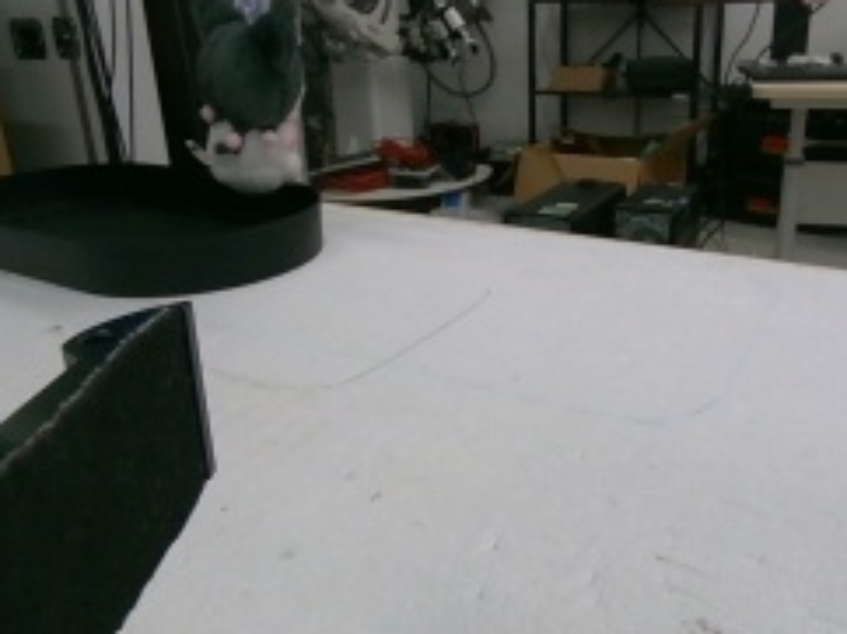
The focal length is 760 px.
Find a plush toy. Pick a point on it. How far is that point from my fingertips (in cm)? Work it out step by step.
Where the fingertips would meet: at (546, 344), depth ~ 11.2 cm
Plush toy: at (253, 82), depth ~ 45.3 cm
Ahead = object depth - fingertip depth = 45.3 - 11.2 = 34.1 cm
Right of the fingertips ~ -14.8 cm
Down from the fingertips ~ -13.6 cm
Total distance = sqrt(ahead**2 + right**2 + down**2) = sqrt(34.1**2 + (-14.8)**2 + (-13.6)**2) = 39.6 cm
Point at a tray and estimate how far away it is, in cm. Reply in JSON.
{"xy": [155, 204], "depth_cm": 58.2}
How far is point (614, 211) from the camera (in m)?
1.846
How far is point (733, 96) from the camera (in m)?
2.698
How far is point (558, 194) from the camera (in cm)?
186.9
